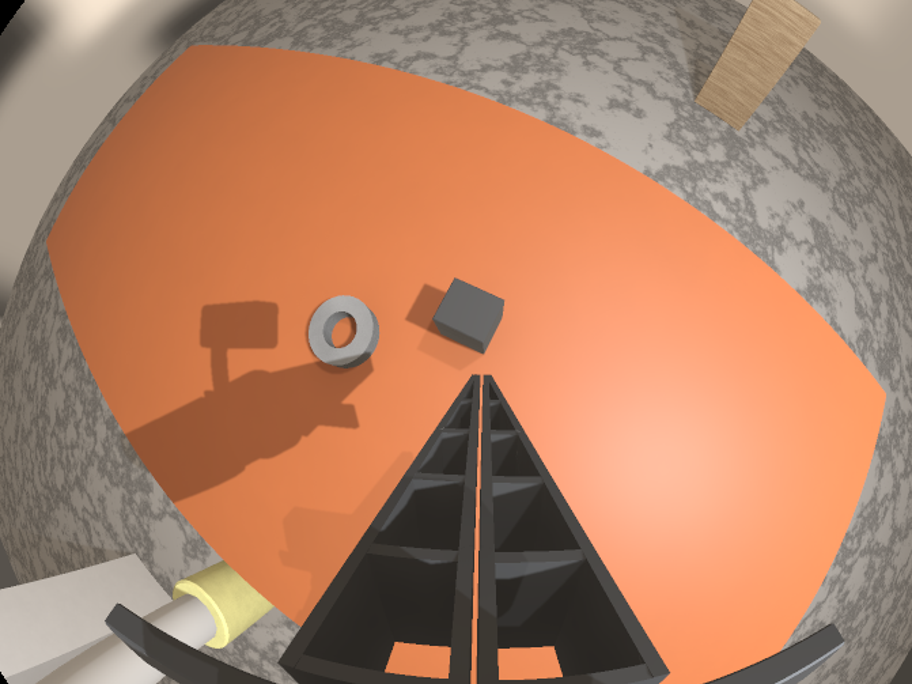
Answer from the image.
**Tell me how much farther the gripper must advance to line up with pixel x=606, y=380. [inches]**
5.5 in.

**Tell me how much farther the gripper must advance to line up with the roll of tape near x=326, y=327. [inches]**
5.9 in.

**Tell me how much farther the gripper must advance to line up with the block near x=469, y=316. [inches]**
4.6 in.

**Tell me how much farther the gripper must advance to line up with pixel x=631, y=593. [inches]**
1.7 in.

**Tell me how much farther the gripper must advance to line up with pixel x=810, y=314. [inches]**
6.7 in.

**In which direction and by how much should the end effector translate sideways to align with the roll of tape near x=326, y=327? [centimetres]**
13.7 cm to the left.

